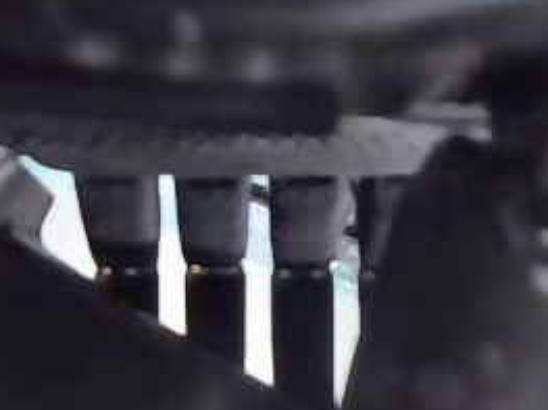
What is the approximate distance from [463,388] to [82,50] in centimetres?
4.1

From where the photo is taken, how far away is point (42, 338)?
3.75 inches

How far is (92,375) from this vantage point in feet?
0.303

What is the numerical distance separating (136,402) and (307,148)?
0.154ft

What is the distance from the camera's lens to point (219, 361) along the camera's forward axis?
9.7 cm

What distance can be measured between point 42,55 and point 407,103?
30 millimetres

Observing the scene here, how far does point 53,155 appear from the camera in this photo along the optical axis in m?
0.075

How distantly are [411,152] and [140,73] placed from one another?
0.030 metres

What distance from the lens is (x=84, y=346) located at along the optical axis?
9.5 cm

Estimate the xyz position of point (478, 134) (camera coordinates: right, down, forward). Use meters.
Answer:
(0.017, -0.006, 0.055)

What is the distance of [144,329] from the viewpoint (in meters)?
0.098

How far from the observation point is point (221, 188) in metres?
0.120

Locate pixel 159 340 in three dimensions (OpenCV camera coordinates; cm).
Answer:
(-1.8, 2.2, 9.8)

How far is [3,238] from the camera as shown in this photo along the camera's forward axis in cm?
10.6

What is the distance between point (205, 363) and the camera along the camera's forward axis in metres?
0.096

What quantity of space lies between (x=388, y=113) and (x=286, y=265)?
7.5 centimetres

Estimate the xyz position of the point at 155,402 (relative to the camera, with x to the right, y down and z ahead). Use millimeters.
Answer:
(-18, 30, 91)
